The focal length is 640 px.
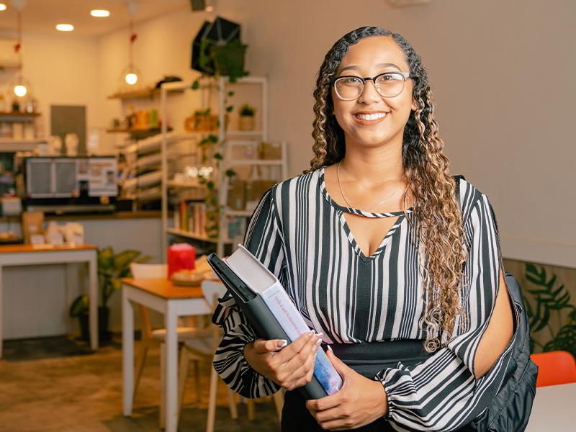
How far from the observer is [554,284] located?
9.91ft

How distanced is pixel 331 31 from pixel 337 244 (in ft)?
12.1

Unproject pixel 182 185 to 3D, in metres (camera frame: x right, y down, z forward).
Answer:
(-1.00, -0.29, 6.08)

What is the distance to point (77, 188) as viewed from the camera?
622 cm

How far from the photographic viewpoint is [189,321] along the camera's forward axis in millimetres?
4734

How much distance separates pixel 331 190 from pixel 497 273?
36 centimetres

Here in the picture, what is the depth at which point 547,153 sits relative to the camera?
118 inches

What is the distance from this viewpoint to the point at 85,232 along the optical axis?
614 centimetres

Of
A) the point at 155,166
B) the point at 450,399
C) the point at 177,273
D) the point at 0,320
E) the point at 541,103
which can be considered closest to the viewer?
the point at 450,399

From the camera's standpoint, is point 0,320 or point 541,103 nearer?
point 541,103

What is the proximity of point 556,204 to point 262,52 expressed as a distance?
3352 mm

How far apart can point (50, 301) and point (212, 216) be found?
179 cm

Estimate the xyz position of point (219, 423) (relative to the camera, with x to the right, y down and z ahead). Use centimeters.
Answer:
(-42, 126, 390)

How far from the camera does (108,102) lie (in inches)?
368

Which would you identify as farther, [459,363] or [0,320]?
[0,320]

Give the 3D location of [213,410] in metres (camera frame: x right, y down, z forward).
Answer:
(-0.42, 1.10, 3.61)

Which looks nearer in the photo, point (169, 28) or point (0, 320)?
point (0, 320)

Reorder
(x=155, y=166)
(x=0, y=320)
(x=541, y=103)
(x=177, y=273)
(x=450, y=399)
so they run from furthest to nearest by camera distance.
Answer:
(x=155, y=166)
(x=0, y=320)
(x=177, y=273)
(x=541, y=103)
(x=450, y=399)

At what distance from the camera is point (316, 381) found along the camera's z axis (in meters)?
1.14

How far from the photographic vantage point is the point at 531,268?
10.4 feet

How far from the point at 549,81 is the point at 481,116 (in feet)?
1.47

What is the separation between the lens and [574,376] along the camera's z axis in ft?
7.20

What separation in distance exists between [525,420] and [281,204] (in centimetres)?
63
